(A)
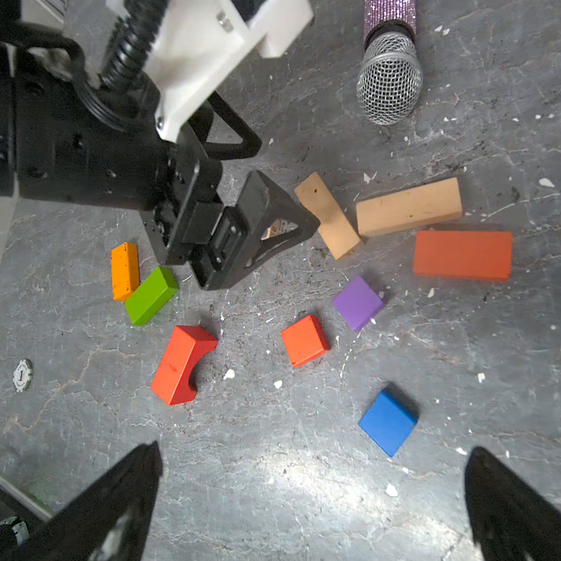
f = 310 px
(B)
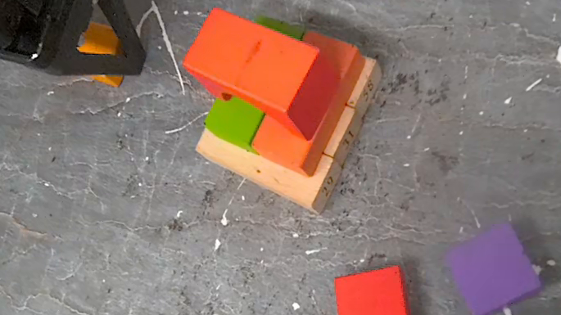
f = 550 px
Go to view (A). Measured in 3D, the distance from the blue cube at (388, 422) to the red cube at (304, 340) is 8 cm.
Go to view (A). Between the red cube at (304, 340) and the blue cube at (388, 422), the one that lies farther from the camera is the red cube.
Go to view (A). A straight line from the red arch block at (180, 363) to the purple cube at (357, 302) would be 17 cm long.
